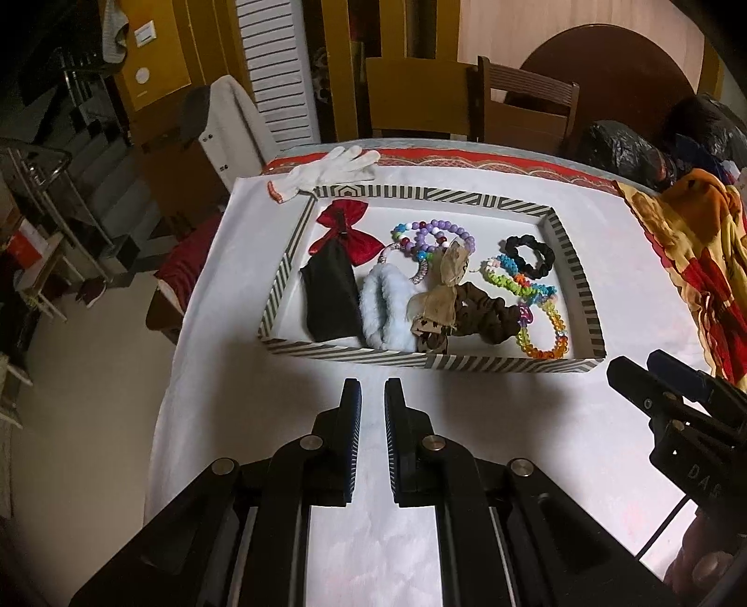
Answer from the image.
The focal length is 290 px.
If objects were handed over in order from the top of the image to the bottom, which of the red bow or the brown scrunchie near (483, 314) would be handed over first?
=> The red bow
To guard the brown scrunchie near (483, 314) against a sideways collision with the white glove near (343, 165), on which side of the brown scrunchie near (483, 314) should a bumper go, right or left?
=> Left
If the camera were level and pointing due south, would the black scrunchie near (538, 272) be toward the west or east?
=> West
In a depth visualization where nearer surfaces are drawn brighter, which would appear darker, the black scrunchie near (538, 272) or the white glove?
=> The white glove
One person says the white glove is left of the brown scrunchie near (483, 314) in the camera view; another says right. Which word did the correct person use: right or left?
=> Left
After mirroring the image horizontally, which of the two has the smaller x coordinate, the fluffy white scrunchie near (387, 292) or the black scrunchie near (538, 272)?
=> The black scrunchie
